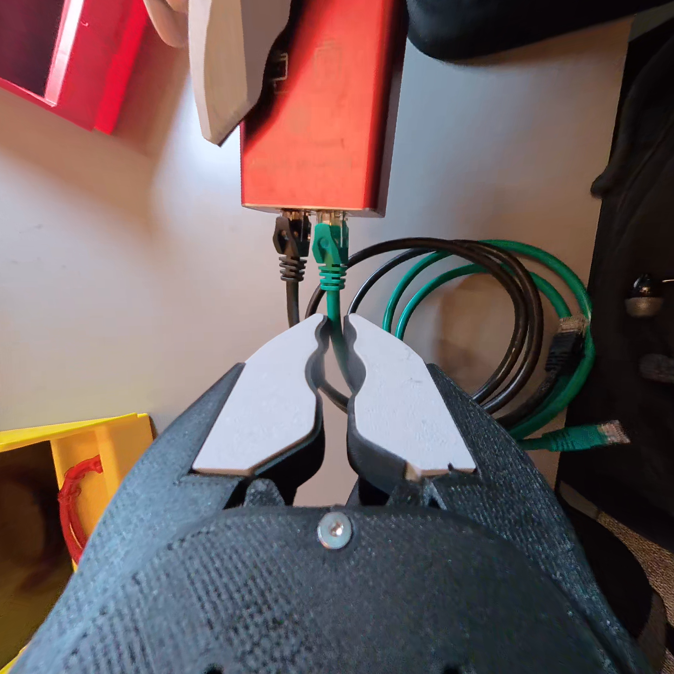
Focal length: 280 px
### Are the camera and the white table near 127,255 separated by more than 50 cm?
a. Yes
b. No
b. No

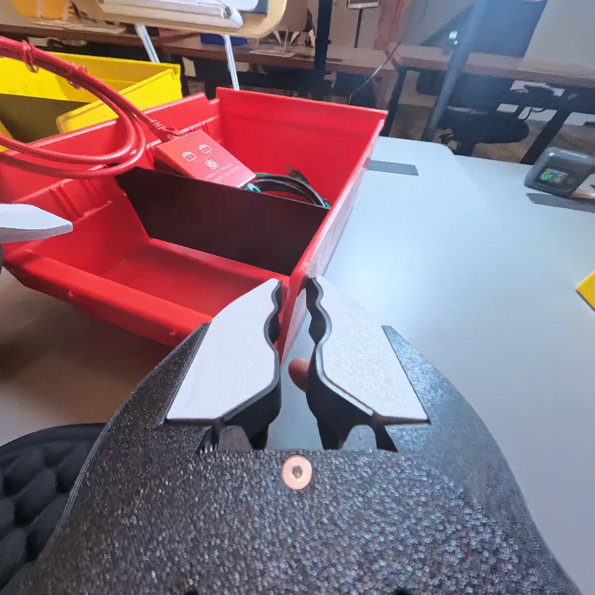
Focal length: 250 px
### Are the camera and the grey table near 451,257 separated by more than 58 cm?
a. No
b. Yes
a. No

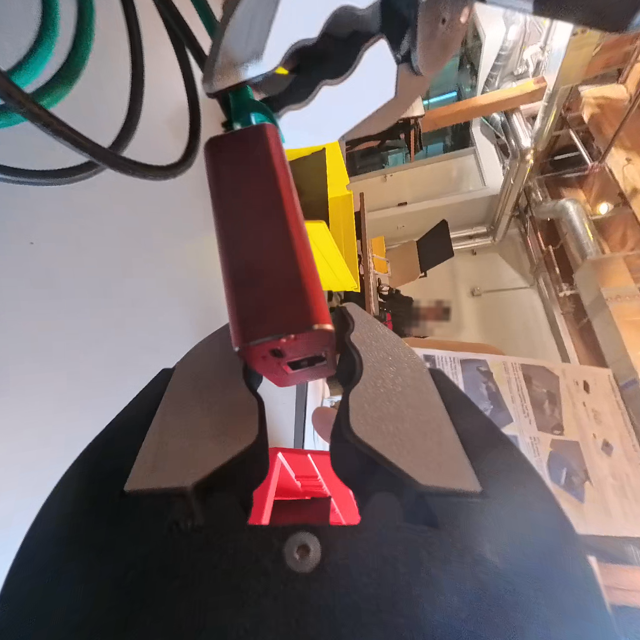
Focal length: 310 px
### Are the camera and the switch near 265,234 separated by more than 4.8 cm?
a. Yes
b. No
a. Yes

